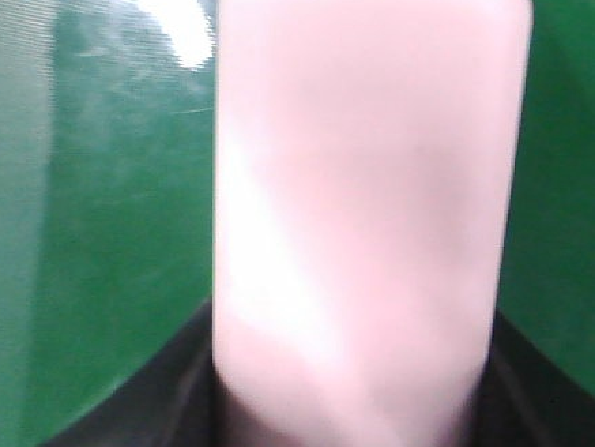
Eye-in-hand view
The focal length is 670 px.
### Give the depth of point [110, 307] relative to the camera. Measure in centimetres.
22.4cm

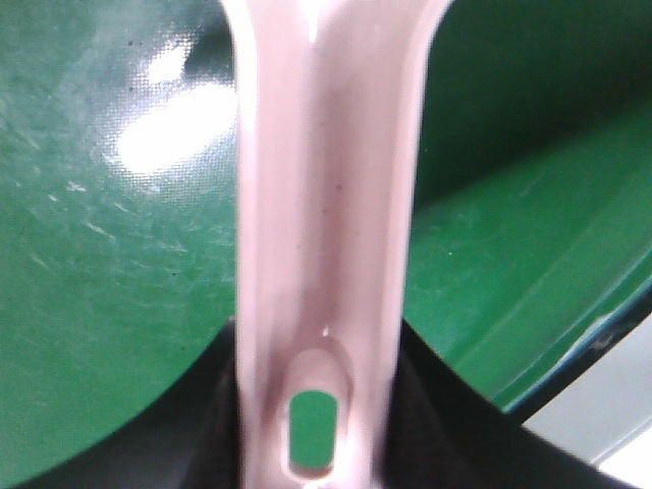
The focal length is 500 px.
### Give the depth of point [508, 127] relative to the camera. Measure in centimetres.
15.1cm

